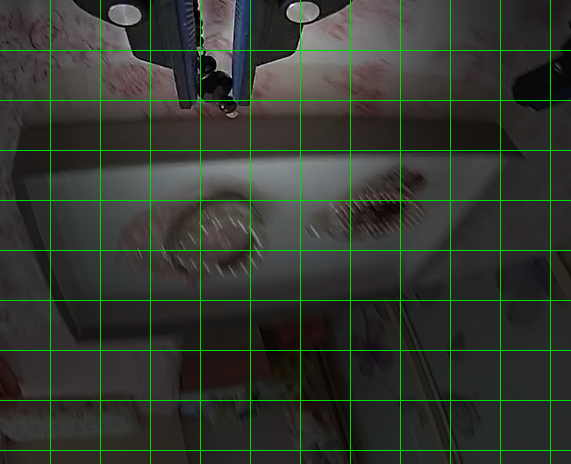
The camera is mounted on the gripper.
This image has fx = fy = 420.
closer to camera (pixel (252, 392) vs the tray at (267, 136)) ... the tray at (267, 136)
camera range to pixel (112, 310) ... 0.325 meters
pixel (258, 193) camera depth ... 0.268 meters
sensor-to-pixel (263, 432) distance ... 2.121 meters
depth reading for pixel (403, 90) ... 0.231 meters
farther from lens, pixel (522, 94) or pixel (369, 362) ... pixel (369, 362)
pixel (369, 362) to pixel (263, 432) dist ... 0.711 meters
